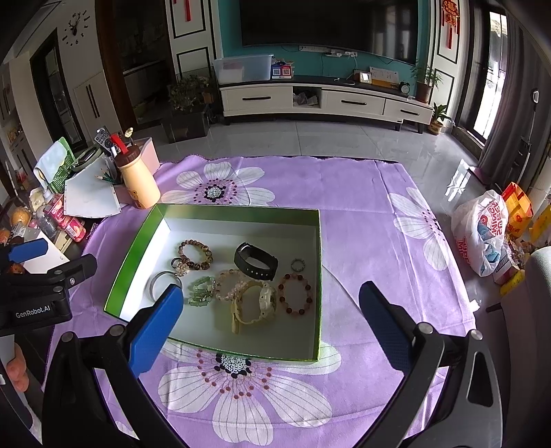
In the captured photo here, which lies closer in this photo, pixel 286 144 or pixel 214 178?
pixel 214 178

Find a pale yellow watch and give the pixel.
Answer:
(255, 303)

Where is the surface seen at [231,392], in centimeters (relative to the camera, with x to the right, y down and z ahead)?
(-5.2, 21.2, 20.2)

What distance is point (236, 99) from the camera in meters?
1.542

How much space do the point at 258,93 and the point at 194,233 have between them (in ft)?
5.162

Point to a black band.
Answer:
(255,261)

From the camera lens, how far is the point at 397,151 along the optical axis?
144.5 cm

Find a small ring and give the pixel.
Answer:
(298, 264)

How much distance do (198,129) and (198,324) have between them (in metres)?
1.681

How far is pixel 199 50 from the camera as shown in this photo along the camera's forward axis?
54.23 inches

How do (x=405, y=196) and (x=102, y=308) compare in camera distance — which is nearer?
(x=102, y=308)

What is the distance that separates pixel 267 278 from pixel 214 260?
4.12 inches

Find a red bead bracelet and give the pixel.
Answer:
(295, 295)

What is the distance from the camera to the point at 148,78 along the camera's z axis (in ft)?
7.495

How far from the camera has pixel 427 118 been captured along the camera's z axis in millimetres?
1507

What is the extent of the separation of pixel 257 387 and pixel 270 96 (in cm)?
182.2

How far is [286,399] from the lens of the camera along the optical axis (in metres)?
0.194

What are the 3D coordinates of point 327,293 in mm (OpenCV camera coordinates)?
(80, 101, 290)

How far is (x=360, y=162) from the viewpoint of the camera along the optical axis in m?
0.515

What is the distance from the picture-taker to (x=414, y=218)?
14.82 inches

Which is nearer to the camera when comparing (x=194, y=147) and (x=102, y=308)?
(x=102, y=308)
